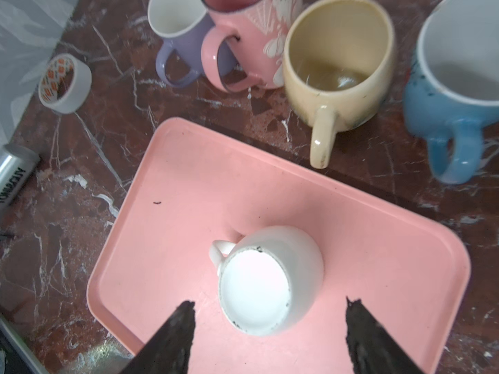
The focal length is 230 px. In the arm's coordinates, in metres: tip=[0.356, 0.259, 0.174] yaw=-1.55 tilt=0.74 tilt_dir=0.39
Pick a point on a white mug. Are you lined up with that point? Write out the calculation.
White mug: pixel (270, 268)
Where the gripper would land if it went straight down: (294, 282)
Error right in the picture ≈ -0.016 m
Error up in the picture ≈ 0.007 m
Picture right, in the arm's axes = (cos(yaw), sin(yaw)) = (cos(-1.55), sin(-1.55)) = (0.021, -1.000)
Picture up, in the arm's axes = (-sin(yaw), cos(yaw)) = (1.000, 0.021)
Move = error right × picture right + error up × picture up = -0.016 × (0.021, -1.000) + 0.007 × (1.000, 0.021) = (0.007, 0.016) m
New position = tip + move = (0.356, 0.259) + (0.007, 0.016) = (0.363, 0.275) m
Length of the move = √(0.007² + 0.016²) = 0.017 m
Lined up (within 0.02 m)? 0.017 < 0.02, so yes
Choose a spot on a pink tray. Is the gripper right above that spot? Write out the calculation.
Pink tray: pixel (211, 188)
Where the gripper would land if it went straight down: (294, 282)
Error right in the picture ≈ -0.124 m
Error up in the picture ≈ 0.082 m
Picture right, in the arm's axes = (cos(yaw), sin(yaw)) = (cos(-1.55), sin(-1.55)) = (0.021, -1.000)
Picture up, in the arm's axes = (-sin(yaw), cos(yaw)) = (1.000, 0.021)
Move = error right × picture right + error up × picture up = -0.124 × (0.021, -1.000) + 0.082 × (1.000, 0.021) = (0.079, 0.126) m
New position = tip + move = (0.356, 0.259) + (0.079, 0.126) = (0.435, 0.385) m
Length of the move = √(0.079² + 0.126²) = 0.149 m
Lined up (within 0.02 m)? 0.149 ≥ 0.02, so no
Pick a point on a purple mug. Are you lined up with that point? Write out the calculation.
Purple mug: pixel (178, 18)
Where the gripper would land if it went straight down: (294, 282)
Error right in the picture ≈ -0.144 m
Error up in the picture ≈ 0.273 m
Picture right, in the arm's axes = (cos(yaw), sin(yaw)) = (cos(-1.55), sin(-1.55)) = (0.021, -1.000)
Picture up, in the arm's axes = (-sin(yaw), cos(yaw)) = (1.000, 0.021)
Move = error right × picture right + error up × picture up = -0.144 × (0.021, -1.000) + 0.273 × (1.000, 0.021) = (0.270, 0.150) m
New position = tip + move = (0.356, 0.259) + (0.270, 0.150) = (0.626, 0.409) m
Length of the move = √(0.270² + 0.150²) = 0.309 m
Lined up (within 0.02 m)? 0.309 ≥ 0.02, so no
